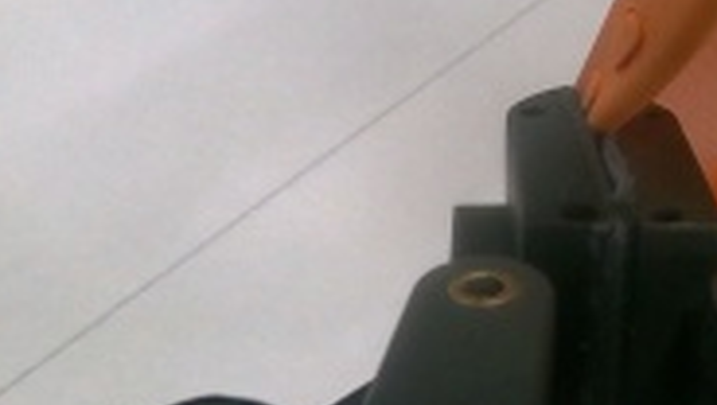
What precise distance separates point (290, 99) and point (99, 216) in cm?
6.1

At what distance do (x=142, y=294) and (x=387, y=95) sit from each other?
90mm

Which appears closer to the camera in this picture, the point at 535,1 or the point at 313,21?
the point at 313,21

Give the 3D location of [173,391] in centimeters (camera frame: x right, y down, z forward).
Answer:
(-4.4, 4.6, 21.6)

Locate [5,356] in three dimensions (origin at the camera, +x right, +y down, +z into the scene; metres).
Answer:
(-0.079, 0.036, 0.213)

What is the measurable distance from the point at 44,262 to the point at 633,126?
0.527 ft

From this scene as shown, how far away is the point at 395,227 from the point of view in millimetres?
243

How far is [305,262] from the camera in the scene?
235mm

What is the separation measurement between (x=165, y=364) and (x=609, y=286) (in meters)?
0.152

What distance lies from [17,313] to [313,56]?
4.15 inches

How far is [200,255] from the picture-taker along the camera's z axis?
0.230 metres

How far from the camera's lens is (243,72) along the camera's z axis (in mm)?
253

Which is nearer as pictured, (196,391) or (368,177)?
(196,391)

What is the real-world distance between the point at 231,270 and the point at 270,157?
3.5cm

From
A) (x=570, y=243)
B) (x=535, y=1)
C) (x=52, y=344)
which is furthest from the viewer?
(x=535, y=1)

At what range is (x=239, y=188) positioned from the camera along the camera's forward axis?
239 mm

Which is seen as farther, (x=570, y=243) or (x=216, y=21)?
(x=216, y=21)

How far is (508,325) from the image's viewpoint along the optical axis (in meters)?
0.075

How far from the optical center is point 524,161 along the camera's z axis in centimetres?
10.3

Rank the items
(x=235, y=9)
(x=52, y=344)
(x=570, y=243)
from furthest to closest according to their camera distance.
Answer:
1. (x=235, y=9)
2. (x=52, y=344)
3. (x=570, y=243)

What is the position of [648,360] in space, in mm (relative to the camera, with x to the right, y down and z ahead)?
(31, 17, 87)

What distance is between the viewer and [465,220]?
0.342 ft

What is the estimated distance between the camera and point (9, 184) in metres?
0.229
